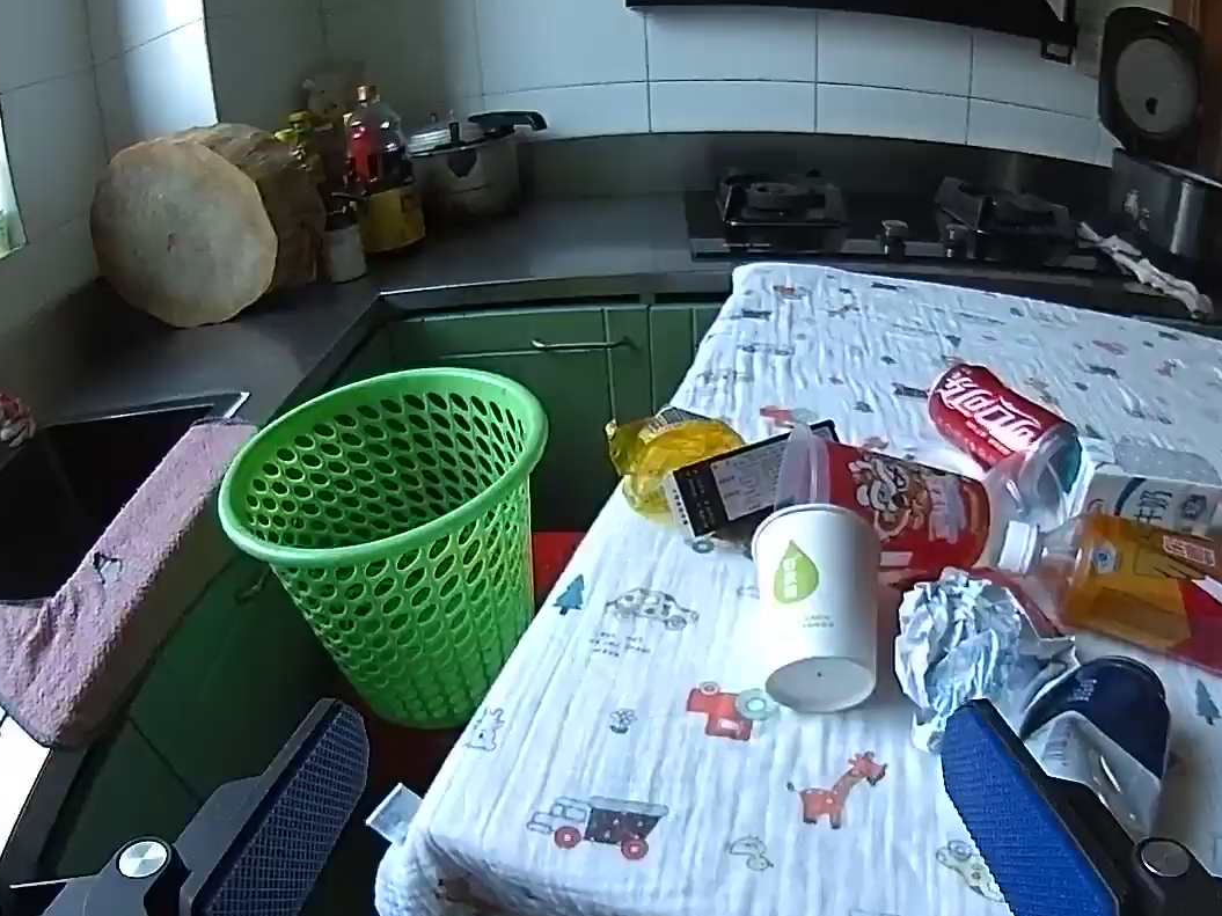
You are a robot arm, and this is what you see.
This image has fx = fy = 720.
Would turning the camera to the right make the white paper cup drift toward the edge of the frame?
A: no
B: yes
A
If the photo were mistakenly rotated 180 degrees and then flipped left-to-right, which side of centre would the white paper cup be on, left or right?
A: right
B: left
A
